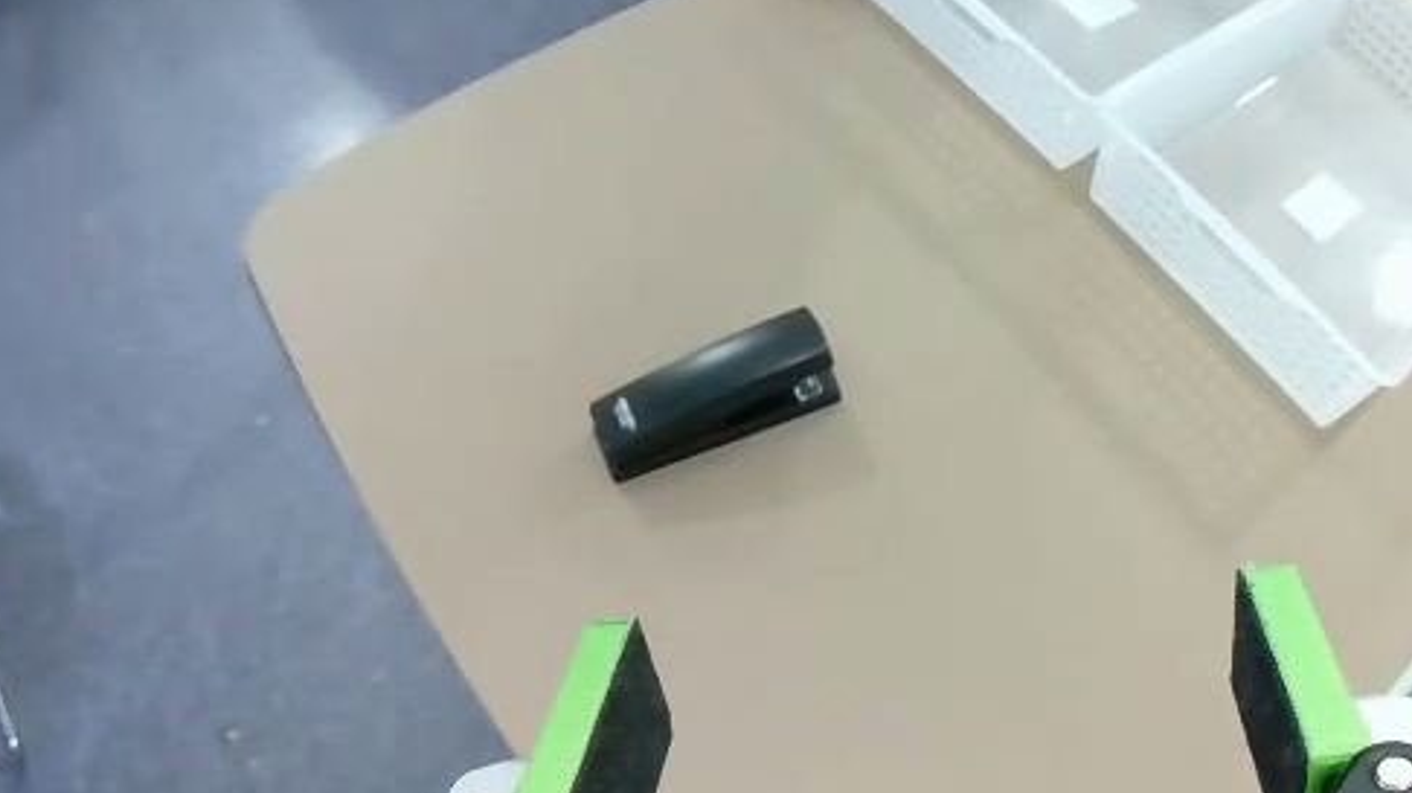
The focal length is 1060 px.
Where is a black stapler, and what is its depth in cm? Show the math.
Location: (716, 393)
Edge pixels: (600, 441), (829, 349)
Apparent size = √((829 - 600)² + (441 - 349)²) = 247 px
Physical size ≈ 11.4 cm
Distance = focal length · physical size / apparent size = 1060 · 11.4 / 247 = 48.9 cm
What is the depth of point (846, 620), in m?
0.471
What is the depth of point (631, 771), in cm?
12.1
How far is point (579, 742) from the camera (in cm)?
11.0
